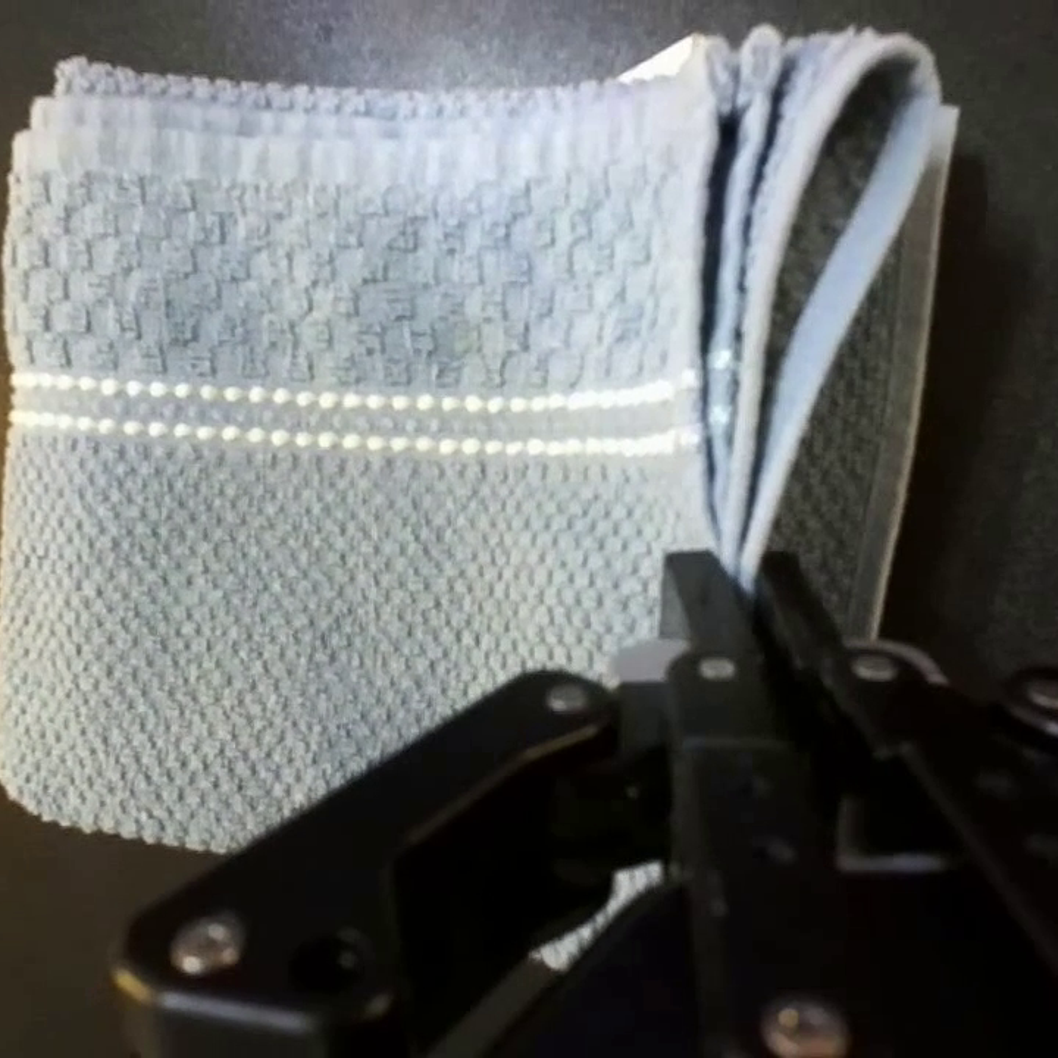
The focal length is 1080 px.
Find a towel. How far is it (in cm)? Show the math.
Pixel: (465, 347)
Edge pixels: (7, 461), (913, 420)
Size in the image = sqrt((913 - 7)**2 + (461 - 420)**2) = 907 px
True size ~ 19.1 cm
Distance = focal length * true size / size in the image = 1080 * 19.1 / 907 = 22.7 cm
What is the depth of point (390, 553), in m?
0.229
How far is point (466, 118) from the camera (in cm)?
21.3
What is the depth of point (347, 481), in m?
0.229
